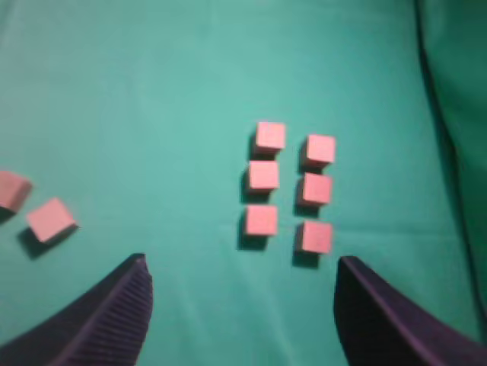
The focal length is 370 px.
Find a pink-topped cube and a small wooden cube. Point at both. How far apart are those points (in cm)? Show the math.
Pink-topped cube: at (51, 220), depth ~ 35.0 cm
Small wooden cube: at (318, 152), depth ~ 42.3 cm
Difference across the image ~ 27.2 cm
Depth difference = 42.3 - 35.0 = 7.3 cm
Total distance = sqrt(difference across the image**2 + depth difference**2) = sqrt(27.2**2 + 7.3**2) = 28.2 cm
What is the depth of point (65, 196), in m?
0.386
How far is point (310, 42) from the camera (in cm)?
51.2
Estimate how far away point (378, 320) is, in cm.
8.7
